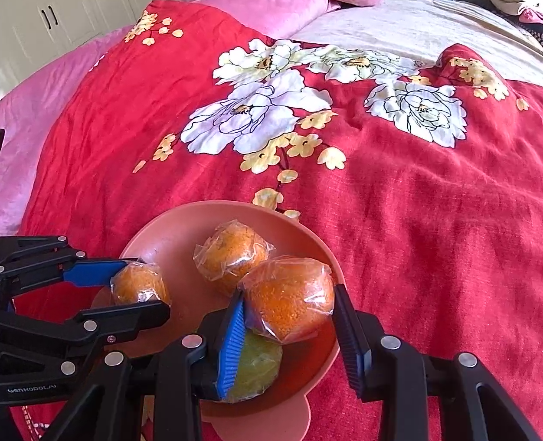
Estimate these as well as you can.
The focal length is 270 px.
1. From the camera, how far is the wrapped green fruit seen at (256, 367) (centimeters)? Number only.
10.5
2. I'd like the distance from the camera to the wrapped orange seen at (139, 285). (Unit: centimeters) Number only.
13.8
3. What is the depth value of the point at (83, 155) (centimeters)? Number only.
30.2
4. Seen from the camera, which is farther off, the pink plate seen at (163, 243) or the point at (507, 237)?
pink plate seen at (163, 243)
5. What's the depth to the point at (226, 280) (centimeters)? Number only.
14.2
6. Work out whether the point at (188, 21) or the point at (347, 356) is the more distant one.
point at (188, 21)
7. How far away from the viewer does the point at (92, 324) sit (centimeters)? Number only.
9.9
